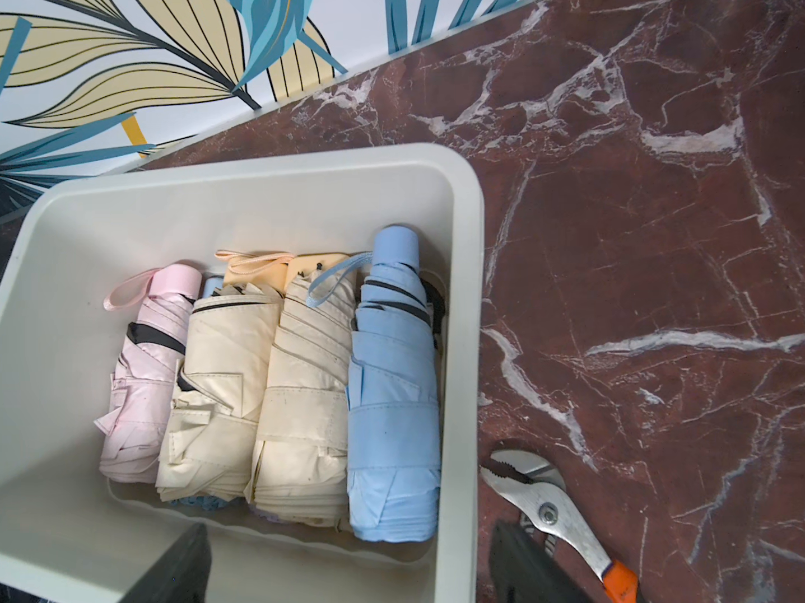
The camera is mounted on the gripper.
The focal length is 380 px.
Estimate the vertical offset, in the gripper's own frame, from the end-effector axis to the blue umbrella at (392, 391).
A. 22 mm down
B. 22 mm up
A. 22 mm down
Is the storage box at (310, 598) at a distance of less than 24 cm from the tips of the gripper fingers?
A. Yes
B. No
A. Yes
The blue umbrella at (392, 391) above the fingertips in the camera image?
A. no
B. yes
B. yes
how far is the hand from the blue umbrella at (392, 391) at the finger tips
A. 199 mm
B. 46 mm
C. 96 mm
C. 96 mm
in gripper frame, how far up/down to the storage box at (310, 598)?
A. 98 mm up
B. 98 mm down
B. 98 mm down
